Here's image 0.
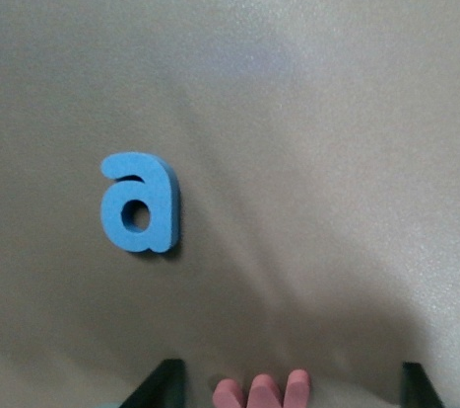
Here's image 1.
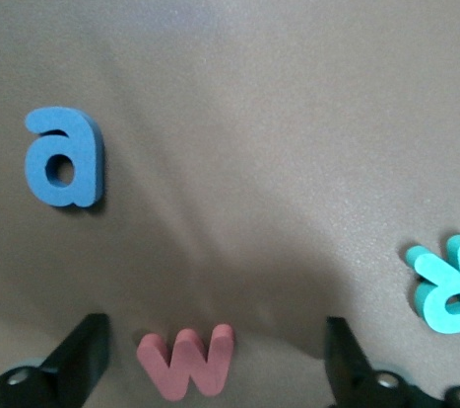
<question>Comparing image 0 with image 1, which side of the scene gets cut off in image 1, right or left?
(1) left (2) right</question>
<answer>1</answer>
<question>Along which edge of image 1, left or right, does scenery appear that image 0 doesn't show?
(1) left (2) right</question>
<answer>2</answer>
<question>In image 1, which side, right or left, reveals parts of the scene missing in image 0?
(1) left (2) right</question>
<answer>2</answer>
